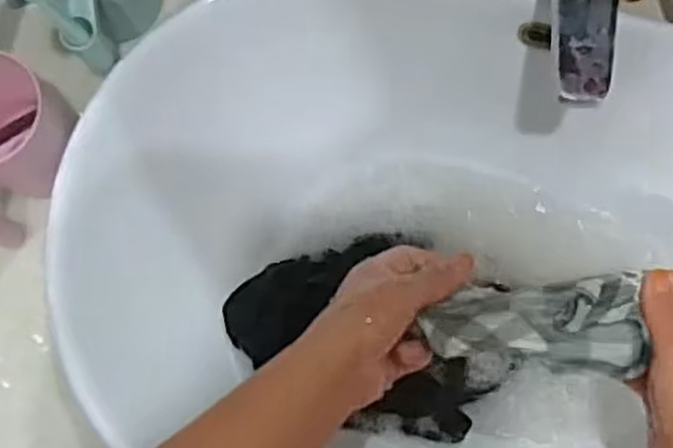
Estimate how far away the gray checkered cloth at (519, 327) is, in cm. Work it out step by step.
Edges: (427, 342), (646, 326)
Actual size ≈ 13.4 cm
Size in the image = √((646 − 427)² + (342 − 326)²) = 220 px
Focal length ≈ 800 px
Depth = focal length × actual size / size in the image = 800 × 13.4 / 220 = 48.7 cm
